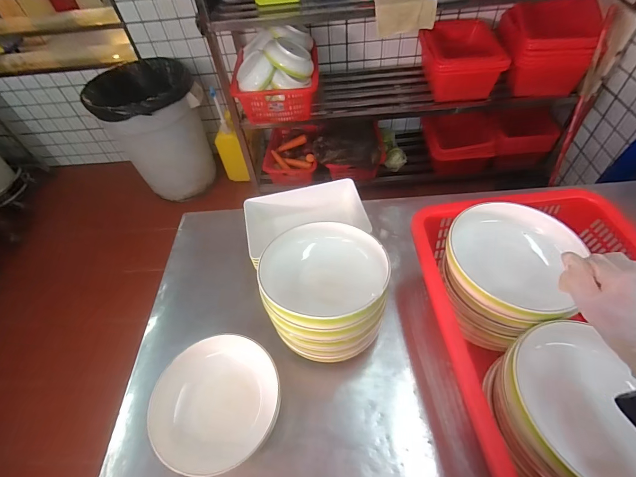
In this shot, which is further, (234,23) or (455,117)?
(455,117)

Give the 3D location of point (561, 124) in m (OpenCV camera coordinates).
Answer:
(1.307, -0.612, 1.776)

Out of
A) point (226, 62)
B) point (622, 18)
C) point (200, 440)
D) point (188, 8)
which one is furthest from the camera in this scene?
point (226, 62)

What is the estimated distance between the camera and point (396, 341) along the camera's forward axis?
75.2 cm

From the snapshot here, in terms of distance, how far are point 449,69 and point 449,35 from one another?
38.8 centimetres

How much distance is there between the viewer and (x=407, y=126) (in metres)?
2.27

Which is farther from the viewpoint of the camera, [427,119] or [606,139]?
[427,119]

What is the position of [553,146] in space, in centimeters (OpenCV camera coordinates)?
(132.9, -51.9, 187.2)

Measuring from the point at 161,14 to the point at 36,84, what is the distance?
0.99m

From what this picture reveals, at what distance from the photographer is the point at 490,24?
1821mm

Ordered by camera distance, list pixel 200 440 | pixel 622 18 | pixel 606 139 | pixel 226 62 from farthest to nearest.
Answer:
pixel 226 62 > pixel 606 139 > pixel 622 18 > pixel 200 440

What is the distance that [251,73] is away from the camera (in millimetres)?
1551

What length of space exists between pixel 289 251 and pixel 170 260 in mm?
450

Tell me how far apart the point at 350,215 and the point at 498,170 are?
1493mm

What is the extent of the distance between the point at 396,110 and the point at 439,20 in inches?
20.06

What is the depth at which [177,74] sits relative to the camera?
1878 millimetres

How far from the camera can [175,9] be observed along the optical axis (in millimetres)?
1775

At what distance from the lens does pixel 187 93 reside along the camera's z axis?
1741 mm

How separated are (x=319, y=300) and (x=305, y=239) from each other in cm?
12.0

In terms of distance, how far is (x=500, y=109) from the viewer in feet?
5.92

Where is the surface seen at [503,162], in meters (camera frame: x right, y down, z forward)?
(1.089, -0.447, 1.950)

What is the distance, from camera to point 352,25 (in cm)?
180.9
